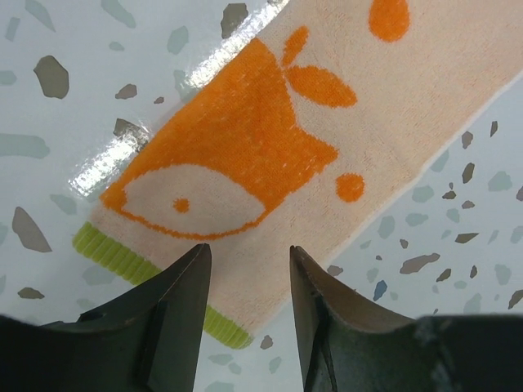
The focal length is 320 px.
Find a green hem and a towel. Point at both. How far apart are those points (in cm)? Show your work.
Green hem: pixel (91, 242), depth ≈ 17.2 cm
Towel: pixel (322, 122), depth ≈ 17.8 cm
Difference in the image plane ≈ 14.3 cm
Depth difference = 17.8 − 17.2 = 0.6 cm
Total distance = √(difference in the image plane² + depth difference²) = √(14.3² + 0.6²) = 14.3 cm
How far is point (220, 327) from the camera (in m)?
0.201
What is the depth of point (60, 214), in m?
0.166
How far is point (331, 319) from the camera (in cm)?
6.8
